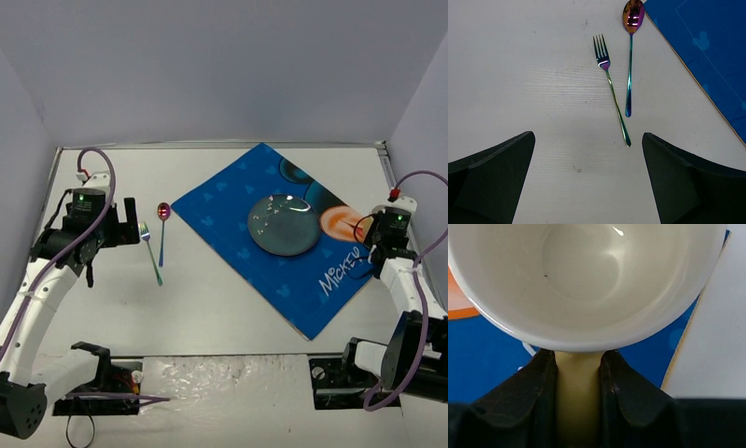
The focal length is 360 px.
Out of the white worktop at (738, 350) and the surface at (587, 385), the one further from the camera is the white worktop at (738, 350).
Out of the surface at (567, 283) and the surface at (639, 334), the one further from the camera is the surface at (567, 283).
Out of the surface at (734, 337) and the surface at (616, 374), the one further from the camera is the surface at (734, 337).
Seen from the camera, the surface at (597, 328) lies at a depth of 4.7 inches.
The distance between the camera and the surface at (703, 270) comes out to 4.0 inches.
Going straight from the surface at (734, 337) to the white worktop at (738, 350) covers 0.4 inches.
